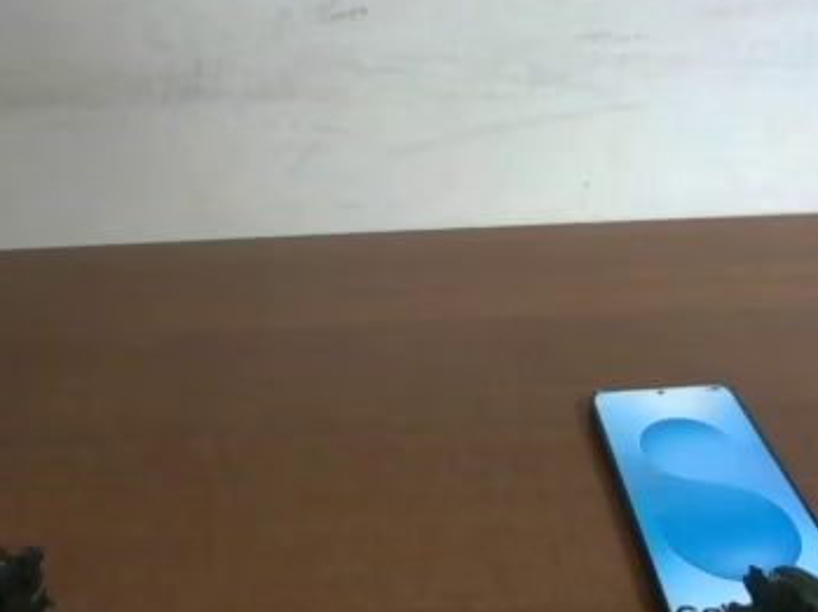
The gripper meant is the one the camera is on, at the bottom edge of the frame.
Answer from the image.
Q: how far are the fingertips from the phone at (720,514)?
Approx. 10.6 in
